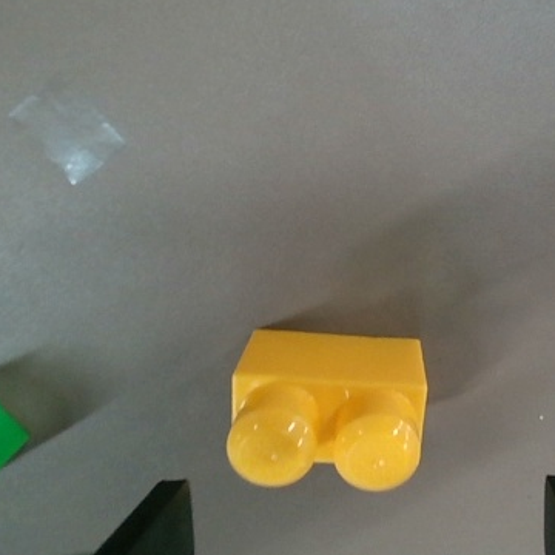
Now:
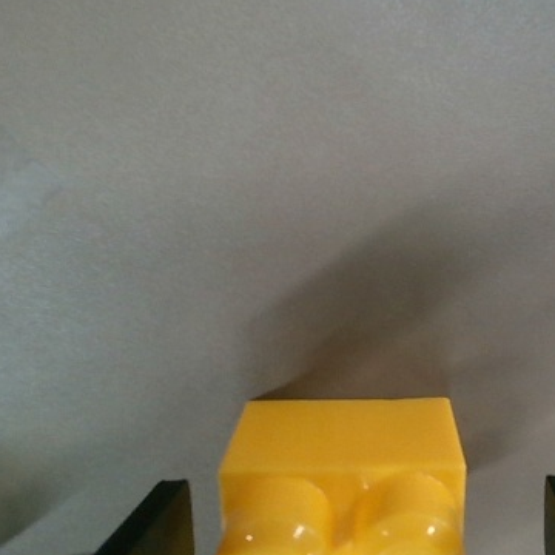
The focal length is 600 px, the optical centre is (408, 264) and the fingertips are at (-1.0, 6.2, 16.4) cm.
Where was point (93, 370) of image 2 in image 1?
[138, 297]
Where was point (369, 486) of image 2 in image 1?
[350, 395]
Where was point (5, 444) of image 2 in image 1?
[62, 353]
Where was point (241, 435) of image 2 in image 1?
[252, 353]
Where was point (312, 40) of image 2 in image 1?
[337, 41]
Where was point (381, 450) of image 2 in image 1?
[361, 372]
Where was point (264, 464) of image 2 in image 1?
[267, 374]
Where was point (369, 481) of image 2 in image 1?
[350, 392]
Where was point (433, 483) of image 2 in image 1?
[401, 397]
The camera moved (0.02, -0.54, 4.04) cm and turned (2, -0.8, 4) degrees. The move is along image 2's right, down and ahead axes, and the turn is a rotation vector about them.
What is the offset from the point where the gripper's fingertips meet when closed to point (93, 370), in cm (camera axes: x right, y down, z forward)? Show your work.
Same point in image 1: (138, 297)
Lens distortion: small
Corrected for the turn = (138, 297) rotated by (-2, 0.8, -4) degrees = (151, 336)
Parallax in x = 151 − 93 = 58 px
Pixels from centre = 151 − 408 = -257 px
Depth = (focal length × move right − pixels from centre × move ahead) / parallax = (600 × 0.02 − (-257) × 4.04) / 58 = (12 − (-1038.28)) / 58 = 1050.28 / 58 = 18.1 cm
Right of the camera = (x − centre x) × depth / focal length = (93 − 408) × 18.1 / 600 = -9.5 cm
Down from the camera = (y − centre y) × depth / focal length = (370 − 264) × 18.1 / 600 = 3.2 cm
Offset = (right, down, depth) − fingertips = (-9.5, 3.2, 18.1) − (-1.0, 6.2, 16.4) = (-8.5, -3.0, 1.7) cm
Would closing now pinch that exact spot? no
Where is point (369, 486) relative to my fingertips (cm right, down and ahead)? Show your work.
Same point in image 1: (350, 395)
Lens distortion: small
Corrected for the turn = (350, 395) rotated by (-2, 0.8, -4) degrees = (368, 420)
Parallax in y = 420 − 486 = -66 px
Pixels from centre = 420 − 264 = 156 px
Depth = (focal length × move down − pixels from centre × move ahead) / parallax = (600 × (-0.54) − 156 × 4.04) / (-66) = (-324 − 630.24) / (-66) = -954.24 / (-66) = 14.5 cm
Right of the camera = (x − centre x) × depth / focal length = (369 − 408) × 14.5 / 600 = -0.9 cm
Down from the camera = (y − centre y) × depth / focal length = (486 − 264) × 14.5 / 600 = 5.4 cm
Offset = (right, down, depth) − fingertips = (-0.9, 5.4, 14.5) − (-1.0, 6.2, 16.4) = (0.1, -0.8, -1.9) cm
Would closing now pinch that exact spot? yes
